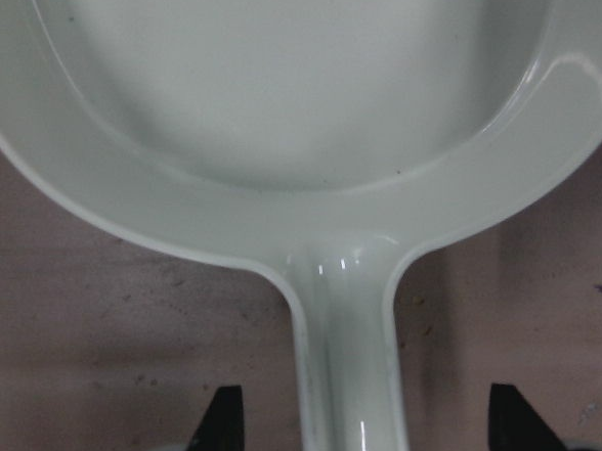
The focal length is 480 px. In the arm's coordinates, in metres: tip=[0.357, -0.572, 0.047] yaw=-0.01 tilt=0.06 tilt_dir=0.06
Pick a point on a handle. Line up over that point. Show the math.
Handle: at (342, 302)
Spot straight below the gripper: (364, 402)
Gap right in the image ≈ -0.008 m
Gap up in the image ≈ 0.039 m
Image right, in the arm's axes = (cos(yaw), sin(yaw)) = (cos(-0.01), sin(-0.01)) = (1.000, -0.010)
Image up, in the arm's axes = (-sin(yaw), cos(yaw)) = (0.010, 1.000)
Move = gap right × image right + gap up × image up = -0.008 × (1.000, -0.010) + 0.039 × (0.010, 1.000) = (-0.008, 0.039) m
New position = tip + move = (0.357, -0.572) + (-0.008, 0.039) = (0.349, -0.533) m
Distance to move = √((-0.008)² + 0.039²) = 0.040 m
Lined up before the move (within 0.02 m)? 0.040 ≥ 0.02, so no
